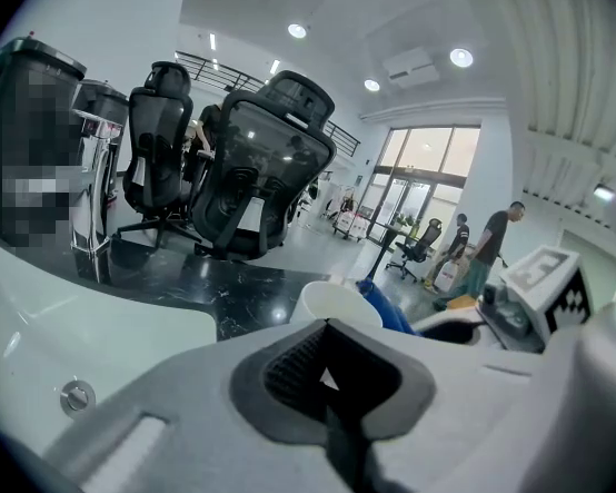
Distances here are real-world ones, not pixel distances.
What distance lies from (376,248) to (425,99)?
189.71 inches

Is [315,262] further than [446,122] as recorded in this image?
No

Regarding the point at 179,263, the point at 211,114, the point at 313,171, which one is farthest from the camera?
the point at 211,114

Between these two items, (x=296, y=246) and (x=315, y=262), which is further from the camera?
(x=296, y=246)

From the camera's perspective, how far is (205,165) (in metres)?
0.792

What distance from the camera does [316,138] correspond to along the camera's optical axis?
0.625 m

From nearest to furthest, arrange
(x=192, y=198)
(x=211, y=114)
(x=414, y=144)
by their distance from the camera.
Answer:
(x=192, y=198) < (x=211, y=114) < (x=414, y=144)

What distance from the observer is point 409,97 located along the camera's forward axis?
12.012 feet

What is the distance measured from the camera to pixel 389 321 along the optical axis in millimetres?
143

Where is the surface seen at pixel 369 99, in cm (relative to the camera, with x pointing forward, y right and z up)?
(463.8, 213.6, 540.9)

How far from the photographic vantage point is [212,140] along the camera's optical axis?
6.222 feet

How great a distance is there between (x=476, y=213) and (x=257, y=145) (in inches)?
174.89

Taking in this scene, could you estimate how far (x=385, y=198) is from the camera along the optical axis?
16.151 ft

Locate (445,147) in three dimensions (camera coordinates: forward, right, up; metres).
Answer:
(3.441, 3.904, 2.875)

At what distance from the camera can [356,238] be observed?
4.242 m

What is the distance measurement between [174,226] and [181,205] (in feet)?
1.129

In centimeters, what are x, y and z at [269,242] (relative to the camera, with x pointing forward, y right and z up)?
(87.6, -20.2, 2.3)

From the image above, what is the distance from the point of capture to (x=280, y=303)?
0.253 meters

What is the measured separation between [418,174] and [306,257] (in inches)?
176.23

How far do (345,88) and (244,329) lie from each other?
6.979 metres

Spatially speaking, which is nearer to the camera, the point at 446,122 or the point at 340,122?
the point at 446,122

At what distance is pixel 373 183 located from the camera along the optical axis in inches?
211.93

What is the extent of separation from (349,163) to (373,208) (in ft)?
7.299
